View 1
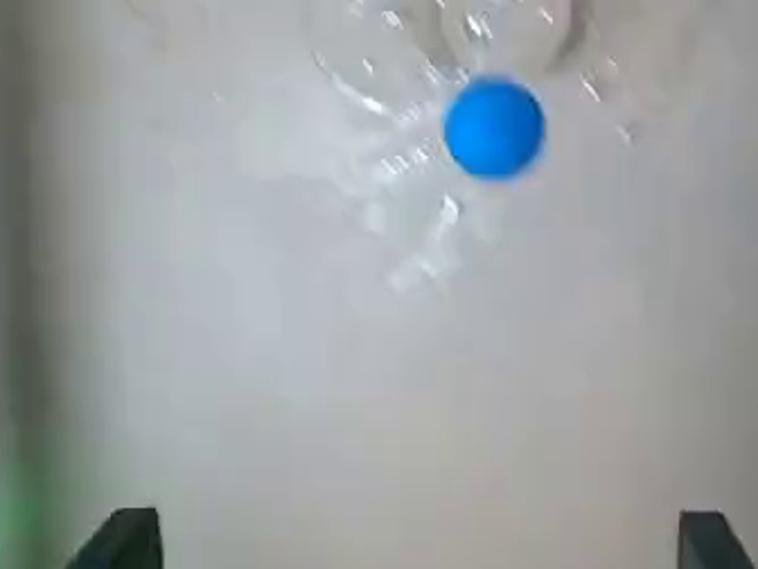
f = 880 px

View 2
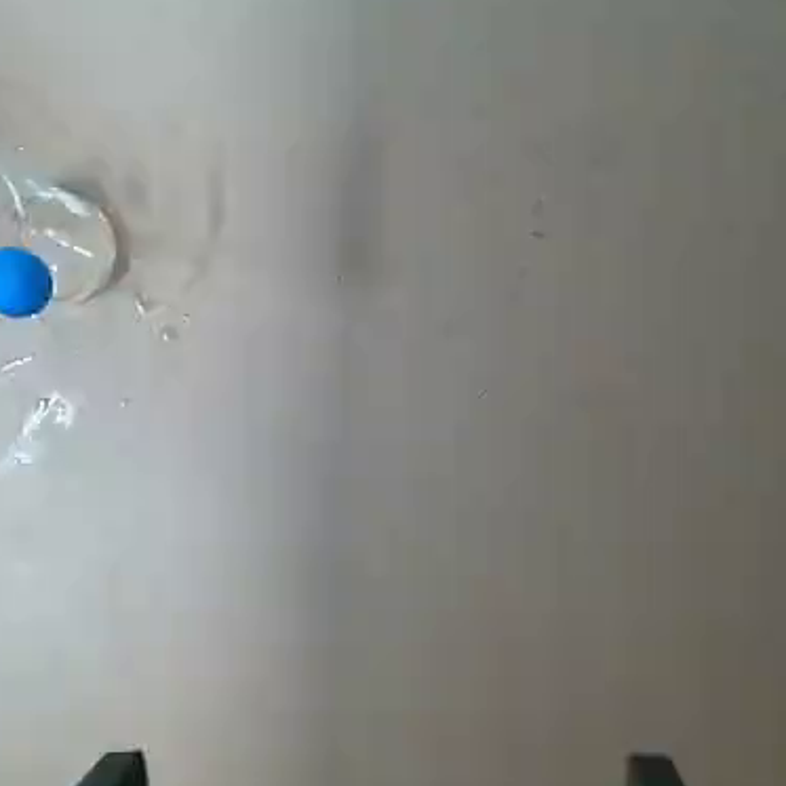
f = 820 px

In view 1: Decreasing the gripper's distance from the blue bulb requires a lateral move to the right.
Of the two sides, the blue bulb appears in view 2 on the left.
